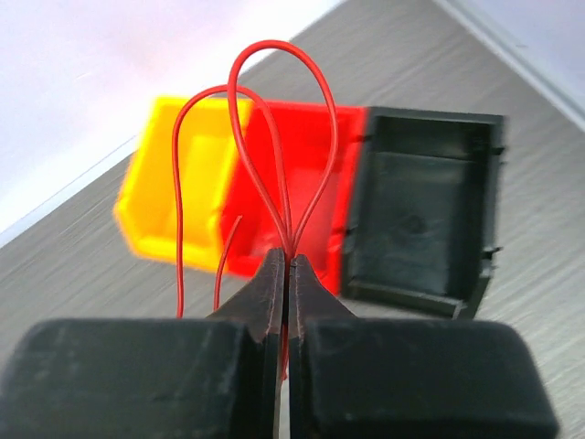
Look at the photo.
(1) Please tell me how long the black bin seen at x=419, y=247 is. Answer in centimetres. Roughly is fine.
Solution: 18 cm
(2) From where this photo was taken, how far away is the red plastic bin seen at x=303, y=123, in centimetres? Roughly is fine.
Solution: 39 cm
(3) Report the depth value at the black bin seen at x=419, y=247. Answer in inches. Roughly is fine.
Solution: 14 in
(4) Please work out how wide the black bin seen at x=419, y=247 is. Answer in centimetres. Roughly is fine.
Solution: 12 cm
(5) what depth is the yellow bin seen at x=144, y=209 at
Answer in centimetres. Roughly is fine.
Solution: 40 cm
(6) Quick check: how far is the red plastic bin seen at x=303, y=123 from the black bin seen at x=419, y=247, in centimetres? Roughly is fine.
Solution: 18 cm
